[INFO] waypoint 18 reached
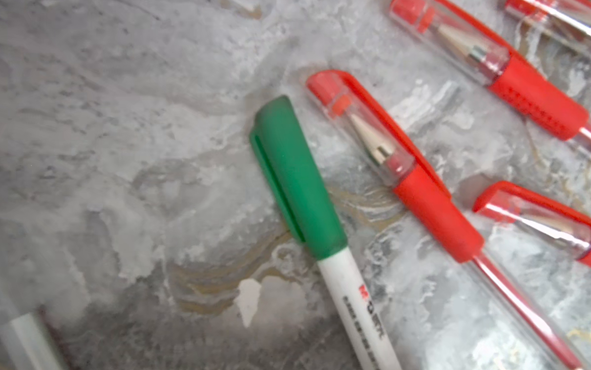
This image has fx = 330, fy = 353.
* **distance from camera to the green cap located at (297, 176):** 9.2 cm.
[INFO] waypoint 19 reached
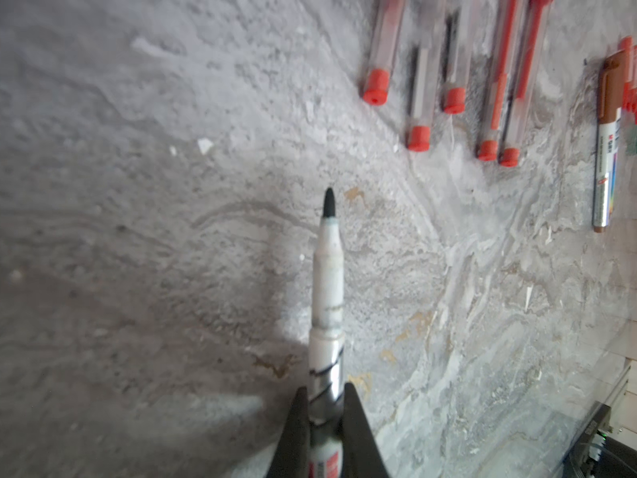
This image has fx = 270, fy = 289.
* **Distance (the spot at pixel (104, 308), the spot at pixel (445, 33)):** 15.2 cm.
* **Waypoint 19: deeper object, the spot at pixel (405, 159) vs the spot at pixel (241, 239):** The spot at pixel (405, 159).
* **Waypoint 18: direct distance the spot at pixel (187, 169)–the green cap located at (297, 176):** 3.3 cm.
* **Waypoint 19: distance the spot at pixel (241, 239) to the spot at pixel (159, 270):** 2.1 cm.
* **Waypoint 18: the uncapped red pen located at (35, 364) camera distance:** 9.8 cm.
